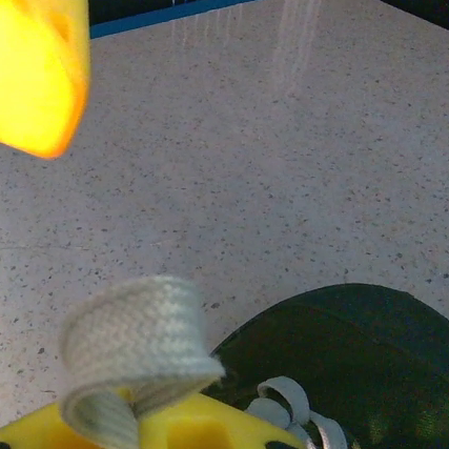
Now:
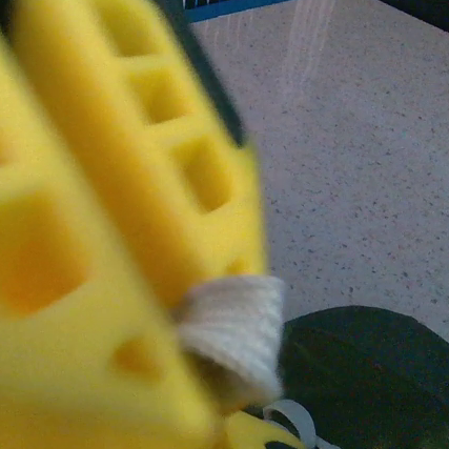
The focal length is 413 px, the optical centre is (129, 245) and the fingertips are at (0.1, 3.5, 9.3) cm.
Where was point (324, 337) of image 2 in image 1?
[319, 314]
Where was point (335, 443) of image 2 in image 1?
[331, 416]
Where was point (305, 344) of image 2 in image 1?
[299, 322]
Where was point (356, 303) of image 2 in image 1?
[351, 281]
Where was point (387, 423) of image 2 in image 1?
[386, 397]
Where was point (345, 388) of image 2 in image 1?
[341, 364]
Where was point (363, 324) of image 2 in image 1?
[359, 300]
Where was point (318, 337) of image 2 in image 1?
[313, 314]
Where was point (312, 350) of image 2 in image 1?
[307, 328]
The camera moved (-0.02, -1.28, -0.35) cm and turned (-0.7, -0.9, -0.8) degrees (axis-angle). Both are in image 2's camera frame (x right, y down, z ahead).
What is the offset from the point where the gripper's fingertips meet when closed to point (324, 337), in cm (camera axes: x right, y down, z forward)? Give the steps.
Same point in image 1: (319, 314)
Lens distortion: small
Without the rotation = (319, 314) rotated by (0.7, 0.9, 0.8) degrees = (326, 312)
Shift in y = 312 − 337 = -25 px
Pixels from centre = 312 − 245 = 67 px
Depth = (focal length × move down − pixels from centre × move ahead) ÷ shift = (413 × (-1.28) − 67 × (-0.35)) ÷ (-25) = (-528.64 − (-23.45)) ÷ (-25) = -505.19 ÷ (-25) = 20.2 cm
Right of the camera = (x − centre x) × depth ÷ focal length = (324 − 129) × 20.2 ÷ 413 = 9.5 cm
Down from the camera = (y − centre y) × depth ÷ focal length = (337 − 245) × 20.2 ÷ 413 = 4.5 cm
From the fingertips = (right, down, depth) − fingertips = (9.5, 4.5, 20.2) − (0.1, 3.5, 9.3) = (9.4, 1.0, 10.9) cm
Between the fingers? no
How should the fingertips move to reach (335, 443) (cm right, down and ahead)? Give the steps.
Same point in image 1: (331, 416)
Lens distortion: small
Without the rotation = (331, 416) rotated by (0.7, 0.9, 0.8) degrees = (336, 414)
Shift in y = 414 − 443 = -29 px
Pixels from centre = 414 − 245 = 169 px
Depth = (focal length × move down − pixels from centre × move ahead) ÷ shift = (413 × (-1.28) − 169 × (-0.35)) ÷ (-29) = (-528.64 − (-59.15)) ÷ (-29) = -469.49 ÷ (-29) = 16.2 cm
Right of the camera ≈ 8.2 cm
Down from the camera ≈ 7.9 cm
From the fingertips = (right, down, depth) − fingertips = (8.2, 7.9, 16.2) − (0.1, 3.5, 9.3) = (8.1, 4.4, 6.9) cm
Between the fingers? no
